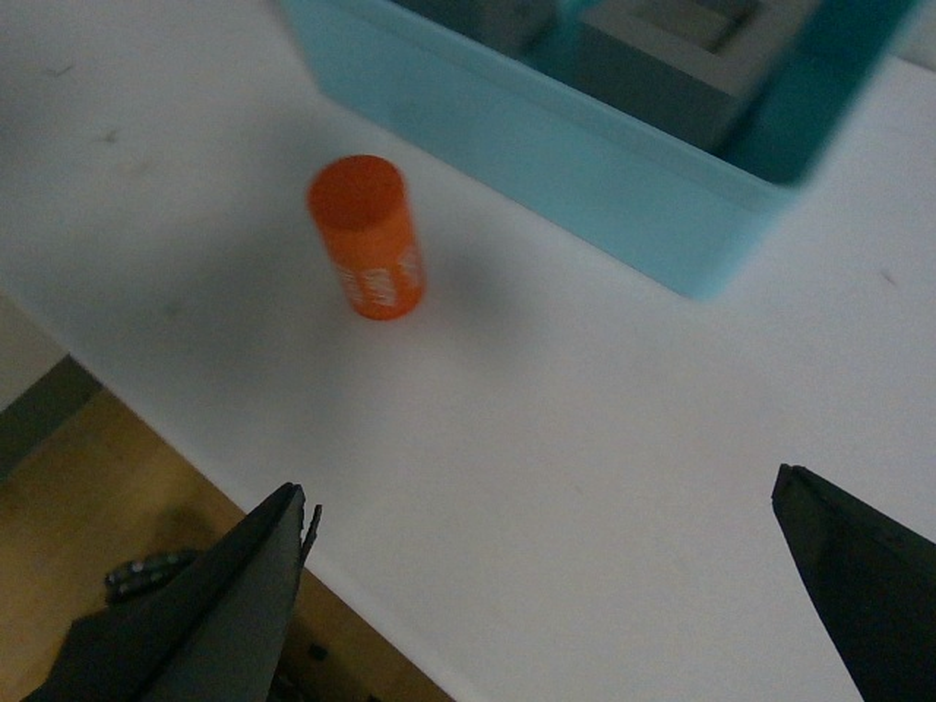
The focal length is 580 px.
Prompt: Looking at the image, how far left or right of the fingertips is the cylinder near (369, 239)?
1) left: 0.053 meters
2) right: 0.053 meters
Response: 1)

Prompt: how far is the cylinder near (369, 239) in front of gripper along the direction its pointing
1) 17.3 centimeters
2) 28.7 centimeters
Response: 1)

